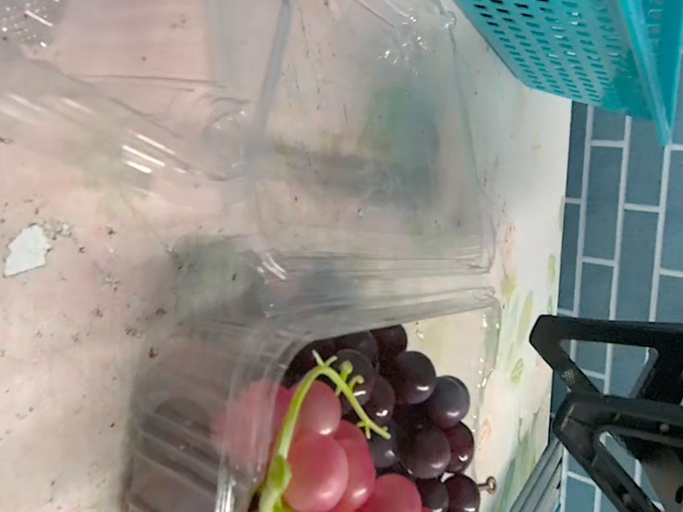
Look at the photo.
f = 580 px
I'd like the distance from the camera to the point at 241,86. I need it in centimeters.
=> 19.5
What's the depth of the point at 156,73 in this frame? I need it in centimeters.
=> 16.9
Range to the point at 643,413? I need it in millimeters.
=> 198
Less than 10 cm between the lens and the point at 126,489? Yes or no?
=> No
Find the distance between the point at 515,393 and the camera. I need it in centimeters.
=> 52.2
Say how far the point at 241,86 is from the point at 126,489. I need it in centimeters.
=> 12.1
